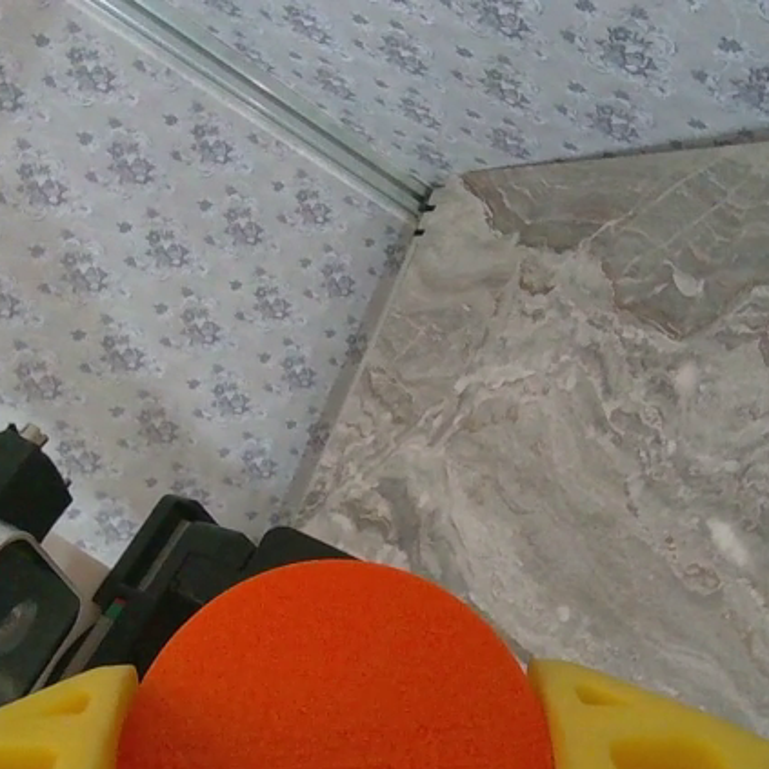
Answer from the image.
- end effector tip to the round red-orange cap distance: 1.5 cm.
